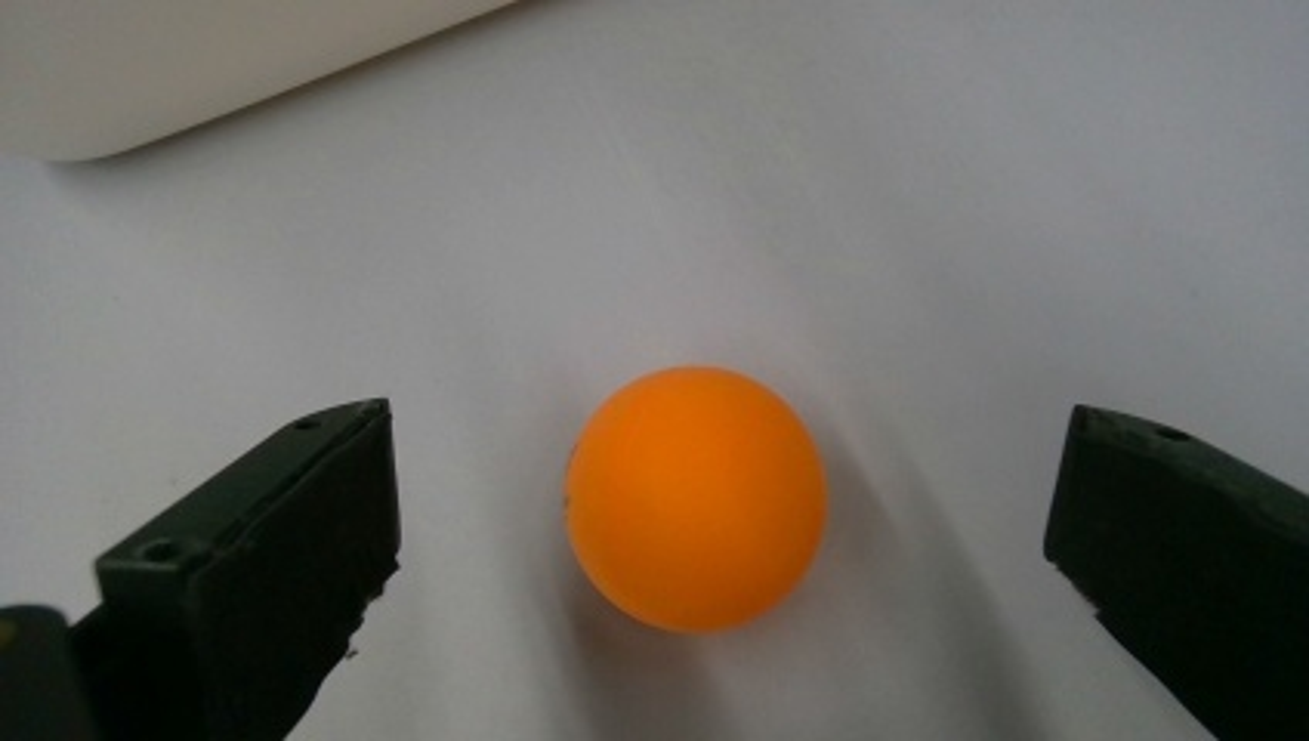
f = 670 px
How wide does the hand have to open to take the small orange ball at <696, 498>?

3.8 centimeters

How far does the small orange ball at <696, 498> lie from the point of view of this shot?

9.1 centimeters

